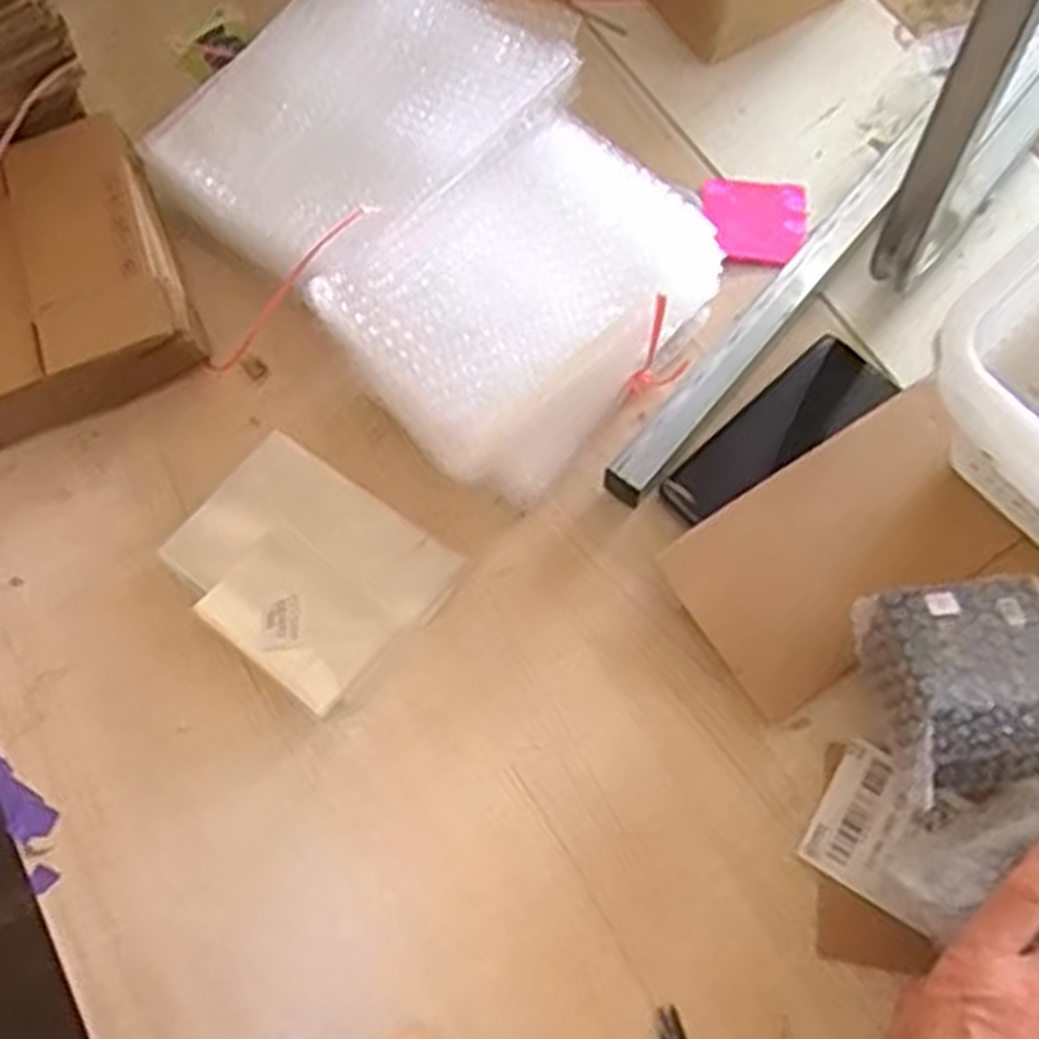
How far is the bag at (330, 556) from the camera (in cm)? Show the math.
Edges: (236, 466), (424, 623)
Actual size: about 14.8 cm
Apparent size = sqrt((424 - 236)^2 + (623 - 466)^2) = 245 px
Focal length: about 1040 px
Depth = focal length * actual size / apparent size = 1040 * 14.8 / 245 = 62.8 cm
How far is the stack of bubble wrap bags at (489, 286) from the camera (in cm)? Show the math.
Edges: (639, 164), (396, 420)
Actual size: about 21.9 cm
Apparent size = sqrt((639 - 396)^2 + (420 - 164)^2) = 353 px
Depth = focal length * actual size / apparent size = 1040 * 21.9 / 353 = 64.5 cm
